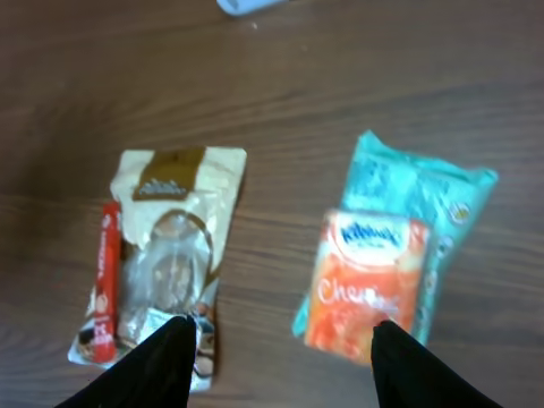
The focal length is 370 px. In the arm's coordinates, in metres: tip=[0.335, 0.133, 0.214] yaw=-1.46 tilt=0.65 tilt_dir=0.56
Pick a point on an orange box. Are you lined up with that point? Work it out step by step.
Orange box: at (368, 270)
Spot straight below the gripper: (346, 298)
Gap right in the picture ≈ 0.012 m
Gap up in the picture ≈ 0.015 m
Picture right, in the arm's axes = (cos(yaw), sin(yaw)) = (cos(-1.46), sin(-1.46)) = (0.111, -0.994)
Picture up, in the arm's axes = (-sin(yaw), cos(yaw)) = (0.994, 0.111)
Move = gap right · picture right + gap up · picture up = 0.012 · (0.111, -0.994) + 0.015 · (0.994, 0.111) = (0.016, -0.010) m
Goal = tip + move = (0.335, 0.133) + (0.016, -0.010) = (0.351, 0.123) m
Distance to move = √(0.016² + (-0.010)²) = 0.019 m
Lined up (within 0.02 m)? 0.019 < 0.02, so yes
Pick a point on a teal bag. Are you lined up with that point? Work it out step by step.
Teal bag: at (406, 185)
Spot straight below the gripper: (346, 298)
Gap right in the picture ≈ 0.032 m
Gap up in the picture ≈ 0.060 m
Picture right, in the arm's axes = (cos(yaw), sin(yaw)) = (cos(-1.46), sin(-1.46)) = (0.111, -0.994)
Picture up, in the arm's axes = (-sin(yaw), cos(yaw)) = (0.994, 0.111)
Move = gap right · picture right + gap up · picture up = 0.032 · (0.111, -0.994) + 0.060 · (0.994, 0.111) = (0.063, -0.025) m
Goal = tip + move = (0.335, 0.133) + (0.063, -0.025) = (0.398, 0.108) m
Distance to move = √(0.063² + (-0.025)²) = 0.068 m
Lined up (within 0.02 m)? 0.068 ≥ 0.02, so no
